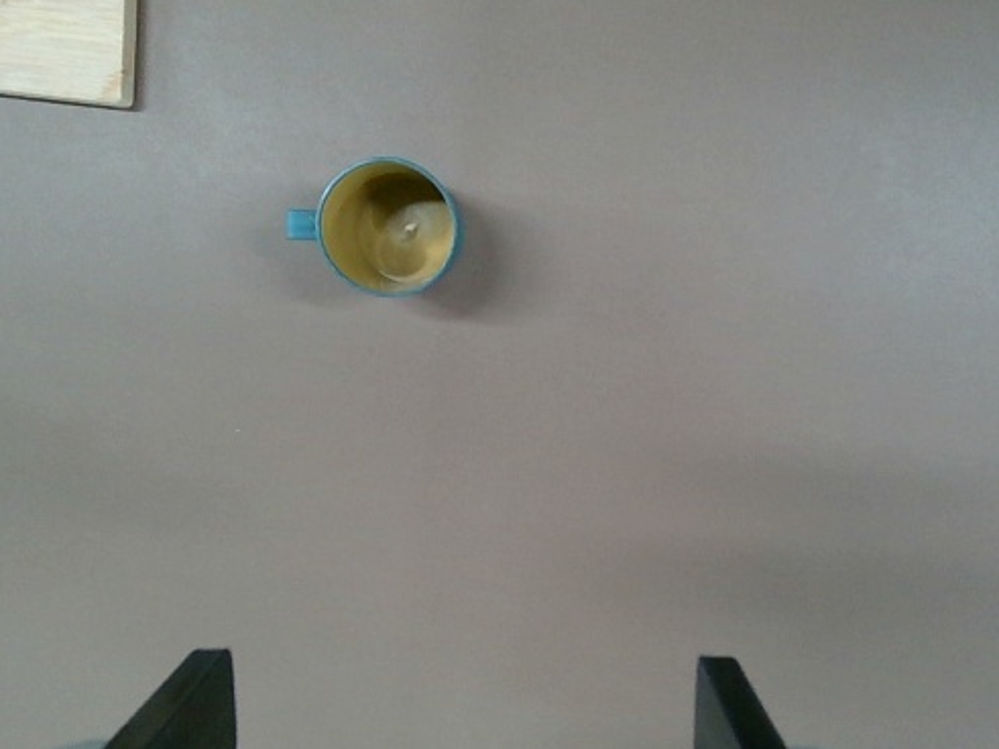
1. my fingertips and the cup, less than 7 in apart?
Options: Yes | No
No
